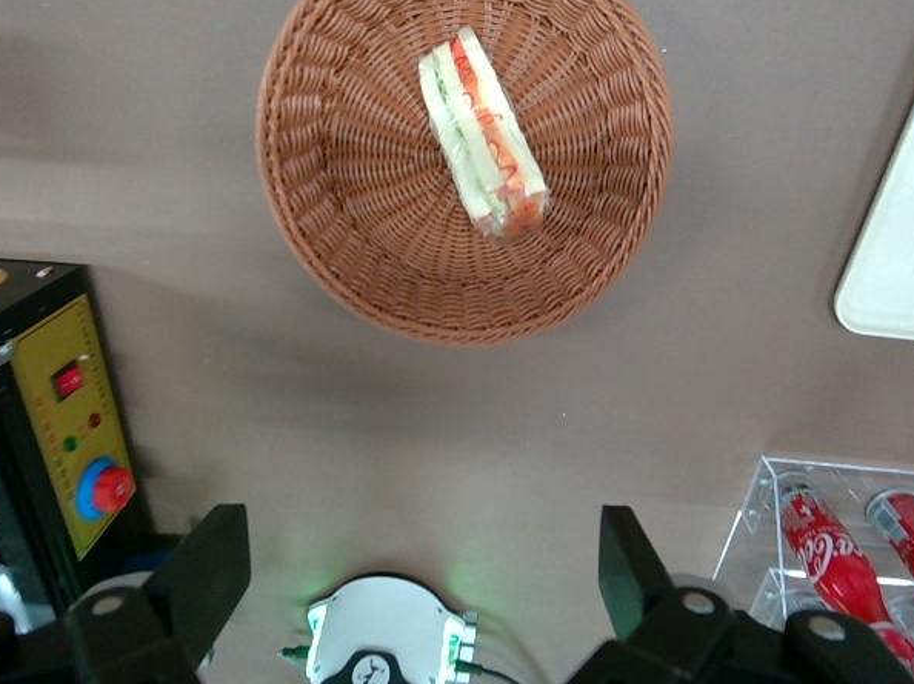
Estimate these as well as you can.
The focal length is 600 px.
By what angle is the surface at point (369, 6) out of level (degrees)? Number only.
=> 60
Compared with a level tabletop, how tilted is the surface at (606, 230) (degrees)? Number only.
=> 61
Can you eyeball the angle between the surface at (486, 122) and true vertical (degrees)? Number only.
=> 42
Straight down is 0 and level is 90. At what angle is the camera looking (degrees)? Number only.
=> 29
